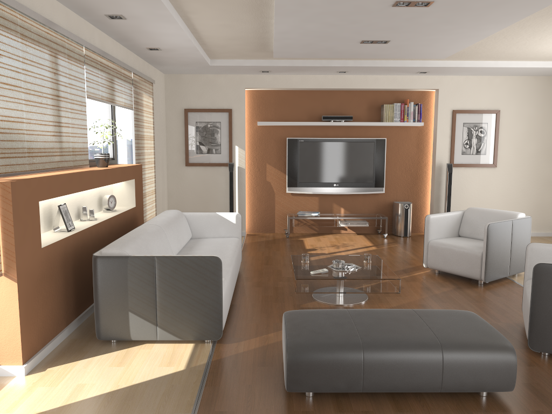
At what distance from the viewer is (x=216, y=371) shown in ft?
9.90

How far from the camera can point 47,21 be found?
341 centimetres

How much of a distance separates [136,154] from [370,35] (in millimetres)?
2996

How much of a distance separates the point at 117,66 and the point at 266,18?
1707mm

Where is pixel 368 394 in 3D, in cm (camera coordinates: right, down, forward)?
(53, 108, 274)

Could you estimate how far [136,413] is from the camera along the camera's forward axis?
2.55 meters

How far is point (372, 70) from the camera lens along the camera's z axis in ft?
22.7

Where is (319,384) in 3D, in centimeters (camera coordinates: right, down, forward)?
(24, 97, 262)

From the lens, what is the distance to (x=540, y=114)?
24.4 ft

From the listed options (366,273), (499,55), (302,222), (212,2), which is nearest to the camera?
(212,2)

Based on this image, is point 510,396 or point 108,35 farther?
point 108,35

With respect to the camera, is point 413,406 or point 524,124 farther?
point 524,124

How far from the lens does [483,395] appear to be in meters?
2.73

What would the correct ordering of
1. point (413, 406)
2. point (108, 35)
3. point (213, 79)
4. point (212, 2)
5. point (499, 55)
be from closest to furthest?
point (413, 406) → point (212, 2) → point (108, 35) → point (499, 55) → point (213, 79)

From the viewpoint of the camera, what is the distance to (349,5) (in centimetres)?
374

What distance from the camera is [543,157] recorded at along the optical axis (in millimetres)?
7536

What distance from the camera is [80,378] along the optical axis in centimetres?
293

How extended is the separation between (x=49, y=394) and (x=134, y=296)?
81 cm

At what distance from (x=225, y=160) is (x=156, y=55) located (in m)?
2.11

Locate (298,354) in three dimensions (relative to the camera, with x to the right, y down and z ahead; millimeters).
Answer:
(122, 806, 2612)

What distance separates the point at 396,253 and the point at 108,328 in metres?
4.16

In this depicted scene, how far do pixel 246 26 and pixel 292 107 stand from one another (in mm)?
2992

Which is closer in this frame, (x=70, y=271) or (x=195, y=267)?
(x=195, y=267)
